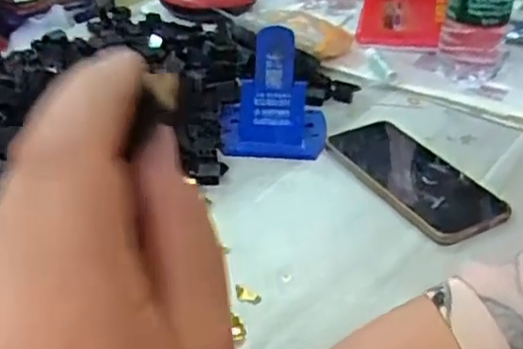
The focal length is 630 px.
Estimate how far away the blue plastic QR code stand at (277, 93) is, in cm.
56.3
